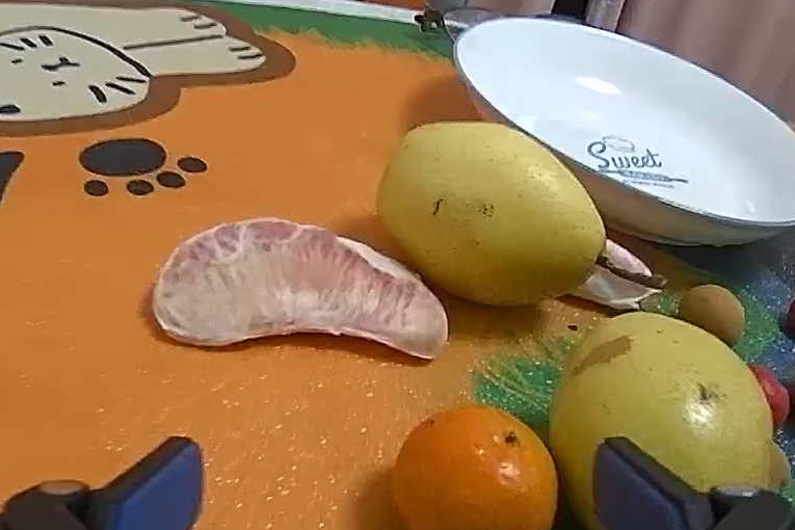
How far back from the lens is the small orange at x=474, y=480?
17.8 cm
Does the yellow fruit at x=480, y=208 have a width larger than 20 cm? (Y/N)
N
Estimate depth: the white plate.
41.9 cm
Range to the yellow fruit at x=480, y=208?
24.6 cm
